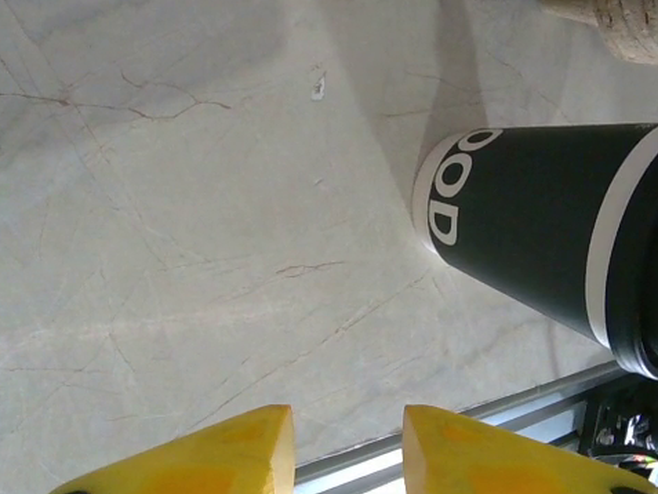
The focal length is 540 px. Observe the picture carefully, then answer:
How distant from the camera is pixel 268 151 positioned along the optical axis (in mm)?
199

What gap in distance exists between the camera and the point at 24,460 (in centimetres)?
17.7

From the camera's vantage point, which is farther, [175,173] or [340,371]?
[340,371]

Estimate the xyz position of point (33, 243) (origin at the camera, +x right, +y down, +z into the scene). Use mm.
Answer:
(-88, -1, 163)

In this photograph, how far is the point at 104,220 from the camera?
0.566 feet

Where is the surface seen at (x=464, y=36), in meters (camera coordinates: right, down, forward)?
(0.061, -0.095, 0.239)

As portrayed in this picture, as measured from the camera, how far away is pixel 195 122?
18.1 cm

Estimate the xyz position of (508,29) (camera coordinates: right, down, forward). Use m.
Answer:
(0.086, -0.104, 0.253)

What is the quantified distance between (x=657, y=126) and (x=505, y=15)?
11.4 centimetres

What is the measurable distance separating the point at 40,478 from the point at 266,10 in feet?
0.570

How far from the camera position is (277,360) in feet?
0.736

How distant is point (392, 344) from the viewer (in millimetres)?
260

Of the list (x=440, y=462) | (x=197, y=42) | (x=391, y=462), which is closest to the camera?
(x=440, y=462)

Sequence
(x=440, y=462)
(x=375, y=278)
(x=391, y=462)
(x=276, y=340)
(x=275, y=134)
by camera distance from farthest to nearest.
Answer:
(x=391, y=462) → (x=375, y=278) → (x=276, y=340) → (x=275, y=134) → (x=440, y=462)

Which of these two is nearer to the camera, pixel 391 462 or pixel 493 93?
pixel 493 93

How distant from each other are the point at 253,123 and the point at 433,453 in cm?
14.5

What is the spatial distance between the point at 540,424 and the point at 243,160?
0.916 feet

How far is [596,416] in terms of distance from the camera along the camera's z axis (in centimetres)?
38.8

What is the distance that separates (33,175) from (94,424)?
86mm

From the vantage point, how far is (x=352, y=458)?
0.264 meters

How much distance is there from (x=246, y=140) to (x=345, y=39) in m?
0.056

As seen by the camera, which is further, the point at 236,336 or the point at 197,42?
the point at 236,336

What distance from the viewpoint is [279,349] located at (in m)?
0.223
